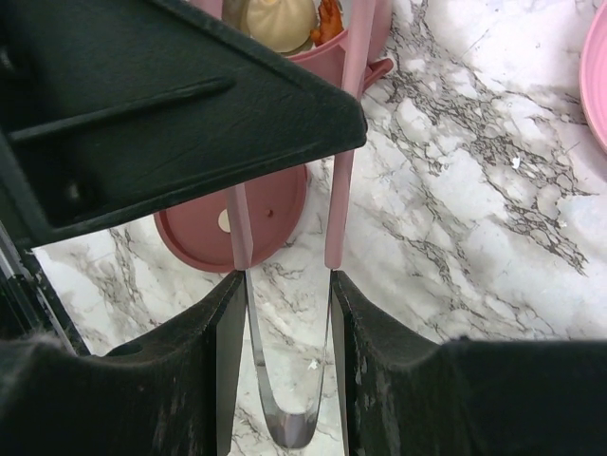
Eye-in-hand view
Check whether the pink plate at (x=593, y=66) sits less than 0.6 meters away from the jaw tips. Yep
